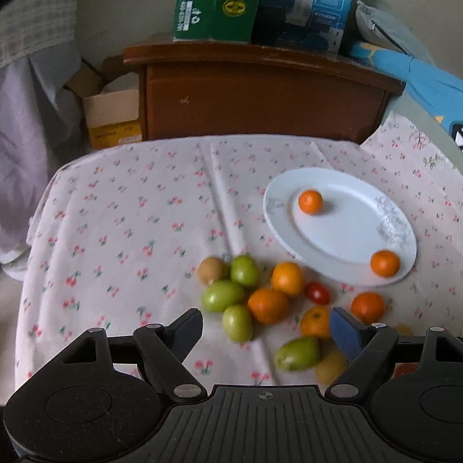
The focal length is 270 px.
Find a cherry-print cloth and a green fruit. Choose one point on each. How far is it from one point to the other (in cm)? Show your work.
Cherry-print cloth: at (123, 222), depth ≈ 27.0 cm
Green fruit: at (298, 353), depth ≈ 18.6 cm
Offset across the image ≈ 21.3 cm
Depth offset = 27.0 - 18.6 = 8.4 cm
Total distance = √(offset across the image² + depth offset²) = √(21.3² + 8.4²) = 22.9 cm
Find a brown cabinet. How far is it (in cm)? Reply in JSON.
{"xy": [258, 96], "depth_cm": 38.4}
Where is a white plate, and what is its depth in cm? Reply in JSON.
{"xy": [352, 230], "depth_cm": 31.8}
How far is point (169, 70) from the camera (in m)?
0.311
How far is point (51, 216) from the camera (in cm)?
25.2
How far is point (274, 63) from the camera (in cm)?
33.3
